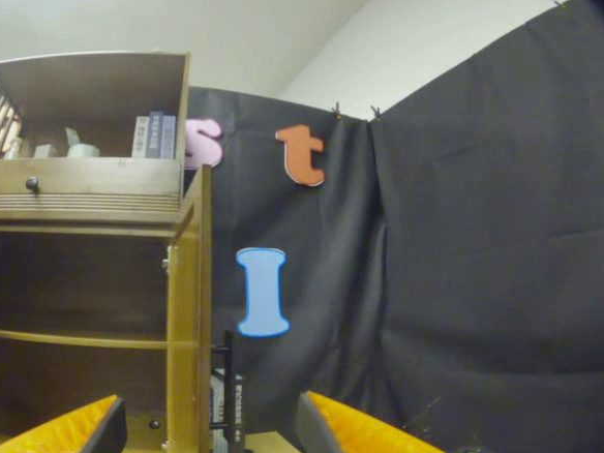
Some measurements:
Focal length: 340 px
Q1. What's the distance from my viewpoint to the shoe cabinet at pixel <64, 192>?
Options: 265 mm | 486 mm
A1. 486 mm

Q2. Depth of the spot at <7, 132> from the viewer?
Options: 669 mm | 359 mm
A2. 669 mm

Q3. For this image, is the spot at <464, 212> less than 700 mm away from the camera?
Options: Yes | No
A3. No

